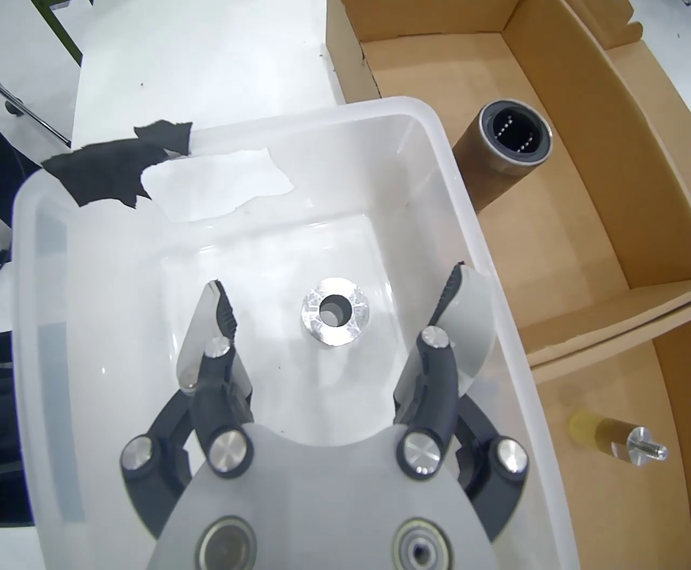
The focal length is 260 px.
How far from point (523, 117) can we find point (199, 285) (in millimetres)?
253

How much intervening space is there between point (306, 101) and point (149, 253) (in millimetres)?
190

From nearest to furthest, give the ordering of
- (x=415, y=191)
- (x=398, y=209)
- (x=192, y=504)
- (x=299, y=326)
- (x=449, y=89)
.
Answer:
(x=192, y=504)
(x=415, y=191)
(x=398, y=209)
(x=299, y=326)
(x=449, y=89)

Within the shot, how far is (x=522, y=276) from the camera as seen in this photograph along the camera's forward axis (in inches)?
8.05

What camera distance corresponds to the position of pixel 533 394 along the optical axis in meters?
0.096

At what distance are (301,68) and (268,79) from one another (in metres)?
0.035

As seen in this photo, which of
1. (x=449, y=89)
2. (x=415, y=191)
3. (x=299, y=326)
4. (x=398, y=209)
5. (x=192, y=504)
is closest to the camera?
(x=192, y=504)

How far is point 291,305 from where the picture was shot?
0.195 meters

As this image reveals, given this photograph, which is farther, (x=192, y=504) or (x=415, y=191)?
(x=415, y=191)

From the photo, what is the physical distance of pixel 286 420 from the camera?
180mm

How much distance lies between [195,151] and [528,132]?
197 millimetres

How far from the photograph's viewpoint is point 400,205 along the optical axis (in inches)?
6.47

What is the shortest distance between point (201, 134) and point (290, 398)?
168 millimetres

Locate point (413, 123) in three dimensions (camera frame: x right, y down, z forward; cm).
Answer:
(3.7, -7.5, 12.3)

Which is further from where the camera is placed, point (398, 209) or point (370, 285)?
point (370, 285)

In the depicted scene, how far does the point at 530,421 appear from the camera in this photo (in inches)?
3.73

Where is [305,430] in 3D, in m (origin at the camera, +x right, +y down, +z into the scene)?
(-0.023, 0.109, 0.179)

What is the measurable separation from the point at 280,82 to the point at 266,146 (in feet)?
0.552

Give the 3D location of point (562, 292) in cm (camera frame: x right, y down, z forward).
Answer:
(18.5, 1.4, 20.3)

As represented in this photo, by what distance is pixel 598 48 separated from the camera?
0.600 ft

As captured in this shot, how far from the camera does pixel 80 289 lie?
0.185 metres

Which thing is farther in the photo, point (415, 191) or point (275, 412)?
point (275, 412)

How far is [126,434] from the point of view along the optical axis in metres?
0.171
